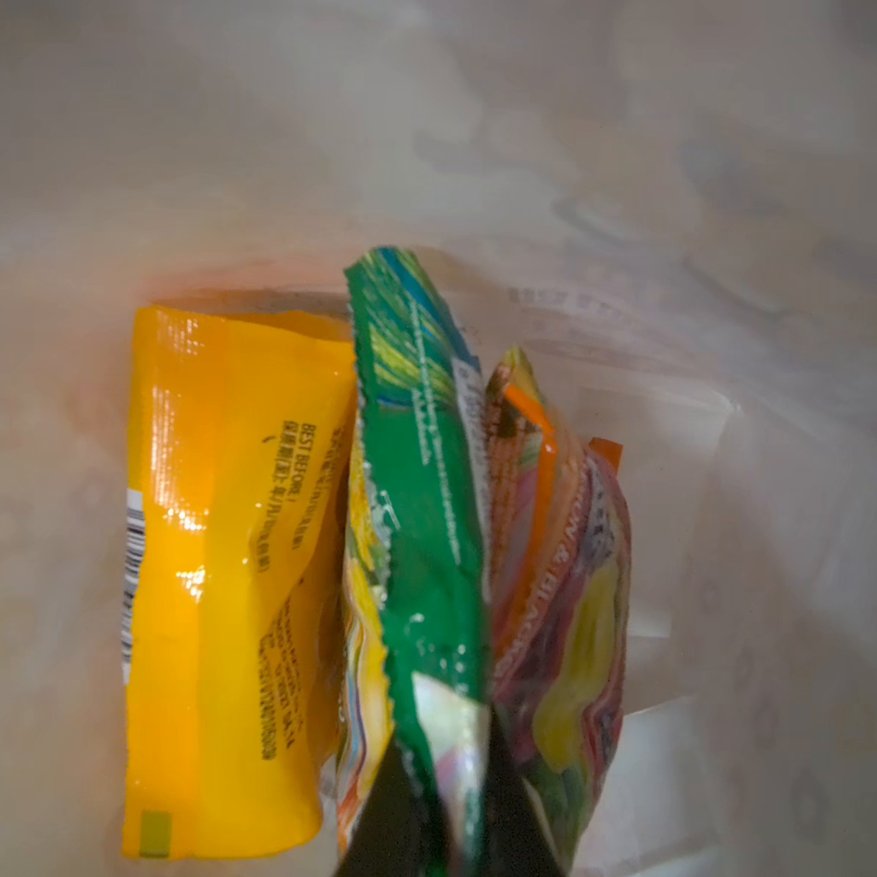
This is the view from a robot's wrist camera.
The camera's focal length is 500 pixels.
(1) Check whether the end effector's approach axis comes within 2 in of the yellow packet @ <245, 385>.
(a) No
(b) Yes
Solution: a
(2) Need to align with the green packet @ <416, 535>: what's my horizontal and vertical correction?
(a) left: 0.1 in, up: 1.6 in
(b) left: 0.1 in, down: 1.6 in
Solution: a
